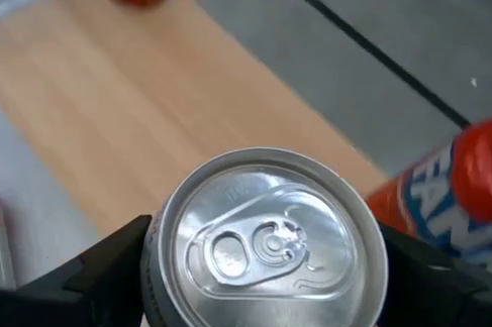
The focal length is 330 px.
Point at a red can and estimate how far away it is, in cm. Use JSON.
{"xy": [465, 201], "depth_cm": 14.3}
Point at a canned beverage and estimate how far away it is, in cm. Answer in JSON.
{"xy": [265, 262], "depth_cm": 7.3}
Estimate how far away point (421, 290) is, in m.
0.073
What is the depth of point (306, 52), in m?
1.579
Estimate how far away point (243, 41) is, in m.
1.563
